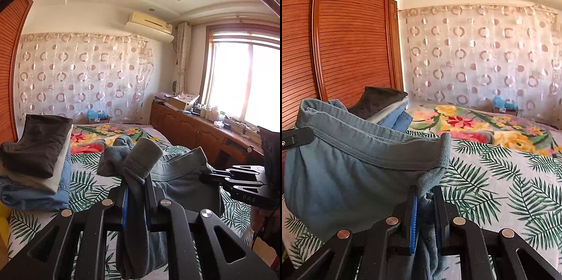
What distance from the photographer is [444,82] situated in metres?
2.036

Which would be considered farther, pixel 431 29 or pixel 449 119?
pixel 431 29

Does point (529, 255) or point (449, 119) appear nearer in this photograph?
point (529, 255)

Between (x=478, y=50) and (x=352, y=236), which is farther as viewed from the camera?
(x=478, y=50)

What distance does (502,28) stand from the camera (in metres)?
1.400

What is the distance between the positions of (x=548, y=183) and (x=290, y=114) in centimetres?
102.1

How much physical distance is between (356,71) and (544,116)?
79.58 inches

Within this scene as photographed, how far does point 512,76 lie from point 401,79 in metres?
1.462

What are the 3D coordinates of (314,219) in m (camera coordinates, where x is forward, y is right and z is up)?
(0.131, -0.116, -0.083)

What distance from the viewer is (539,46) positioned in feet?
4.173

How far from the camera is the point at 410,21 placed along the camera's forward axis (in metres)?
1.835

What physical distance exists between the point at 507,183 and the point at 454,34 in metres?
1.998

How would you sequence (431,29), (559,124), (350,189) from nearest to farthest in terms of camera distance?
1. (350,189)
2. (559,124)
3. (431,29)

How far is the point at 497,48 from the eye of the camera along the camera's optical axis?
1.552 m

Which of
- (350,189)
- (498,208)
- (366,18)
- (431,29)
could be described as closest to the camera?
(350,189)

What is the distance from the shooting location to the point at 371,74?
1.088m

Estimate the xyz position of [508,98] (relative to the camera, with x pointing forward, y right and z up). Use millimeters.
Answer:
(1744, 1050, 528)

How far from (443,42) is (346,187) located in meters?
2.132

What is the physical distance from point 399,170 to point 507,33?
6.761ft

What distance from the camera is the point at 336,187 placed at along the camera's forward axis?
0.143 m

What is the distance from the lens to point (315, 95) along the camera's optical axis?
72.9 cm

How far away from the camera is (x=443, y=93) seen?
2111 mm

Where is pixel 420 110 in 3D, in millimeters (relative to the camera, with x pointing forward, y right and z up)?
(1339, -15, 241)
